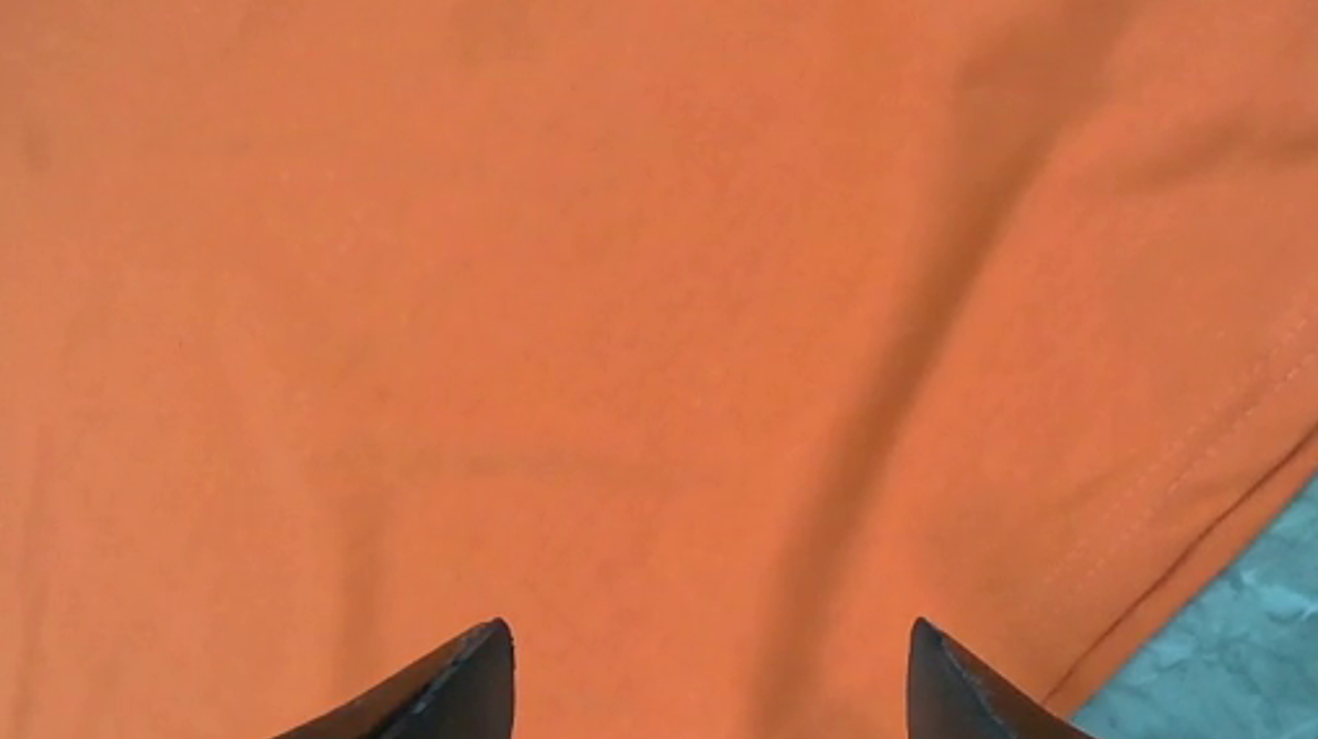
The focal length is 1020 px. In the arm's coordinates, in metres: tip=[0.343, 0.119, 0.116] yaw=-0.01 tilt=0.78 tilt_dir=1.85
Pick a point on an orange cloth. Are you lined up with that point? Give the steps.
Orange cloth: pixel (706, 296)
Where the gripper would land if lowered vertically: (842, 543)
Error right in the image ≈ -0.034 m
Error up in the image ≈ 0.060 m
Image right, in the arm's axes = (cos(yaw), sin(yaw)) = (cos(-0.01), sin(-0.01)) = (1.000, -0.010)
Image up, in the arm's axes = (-sin(yaw), cos(yaw)) = (0.010, 1.000)
Move = error right × image right + error up × image up = -0.034 × (1.000, -0.010) + 0.060 × (0.010, 1.000) = (-0.033, 0.060) m
Target = tip + move = (0.343, 0.119) + (-0.033, 0.060) = (0.310, 0.179) m
Length of the move = √((-0.033)² + 0.060²) = 0.068 m
Lined up (within 0.02 m)? 0.068 ≥ 0.02, so no
